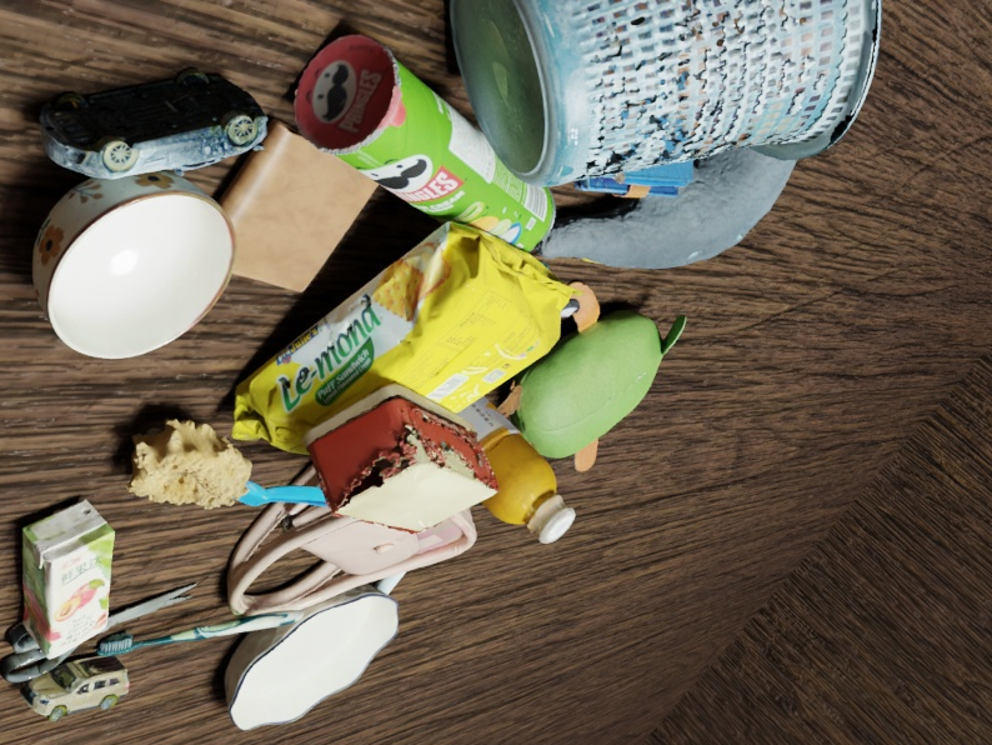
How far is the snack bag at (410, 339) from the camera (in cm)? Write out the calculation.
Edge pixels: (281, 450), (533, 256)
Real size across the view ≈ 23.8 cm
Size in pixels = √((533 − 281)² + (450 − 256)²) = 318 px
Focal length ≈ 1150 px
Depth = focal length × real size / size in pixels = 1150 × 23.8 / 318 = 86.1 cm
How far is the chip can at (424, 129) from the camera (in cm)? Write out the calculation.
Edge pixels: (308, 63), (537, 245)
Real size across the view ≈ 19.6 cm
Size in pixels = √((537 − 308)² + (245 − 63)²) = 293 px
Depth = focal length × real size / size in pixels = 1150 × 19.6 / 293 = 76.9 cm
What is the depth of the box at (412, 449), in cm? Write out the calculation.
Edge pixels: (328, 506), (476, 433)
Real size across the view ≈ 12.4 cm
Size in pixels = √((476 − 328)² + (506 − 433)²) = 165 px
Depth = focal length × real size / size in pixels = 1150 × 12.4 / 165 = 86.4 cm
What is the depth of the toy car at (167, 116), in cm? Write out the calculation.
Edge pixels: (44, 149), (261, 107)
Real size across the view ≈ 11.7 cm
Size in pixels = √((261 − 44)² + (149 − 107)²) = 221 px
Depth = focal length × real size / size in pixels = 1150 × 11.7 / 221 = 60.9 cm
